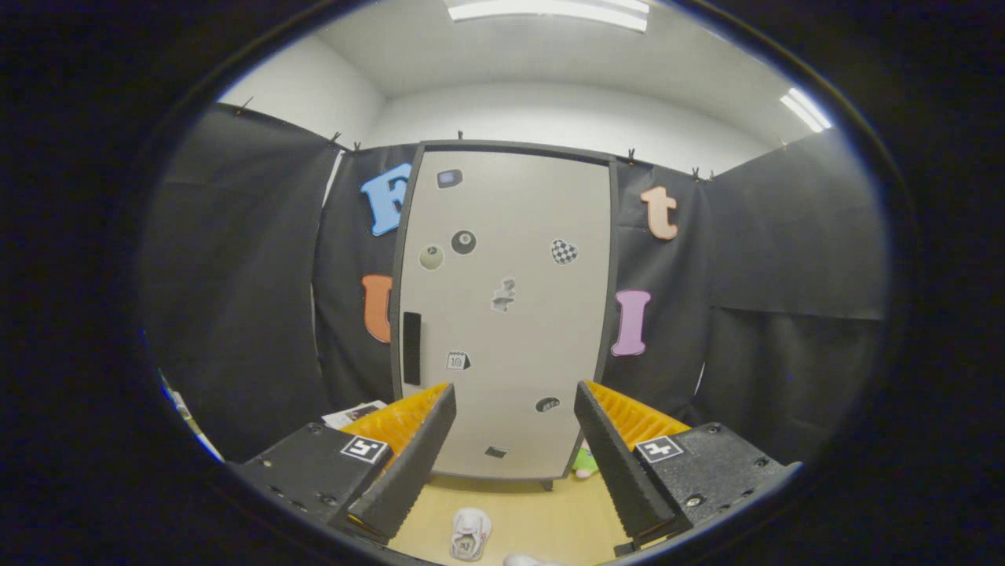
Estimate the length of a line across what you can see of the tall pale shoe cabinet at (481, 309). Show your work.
True size ≈ 33.9 cm
Edges: (398, 302), (605, 321)
Apparent size = sqrt((605 - 398)^2 + (321 - 302)^2) = 208 px
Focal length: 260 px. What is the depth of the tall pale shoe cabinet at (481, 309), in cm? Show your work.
Distance from the camera = focal length * true size / apparent size = 260 * 33.9 / 208 = 42.4 cm
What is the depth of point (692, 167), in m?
0.872
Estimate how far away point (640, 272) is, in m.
0.880
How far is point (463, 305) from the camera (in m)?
0.392
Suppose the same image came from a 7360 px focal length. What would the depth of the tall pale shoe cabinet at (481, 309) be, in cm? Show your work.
Distance from the camera = focal length * true size / apparent size = 7360 * 33.9 / 208 = 1199.5 cm
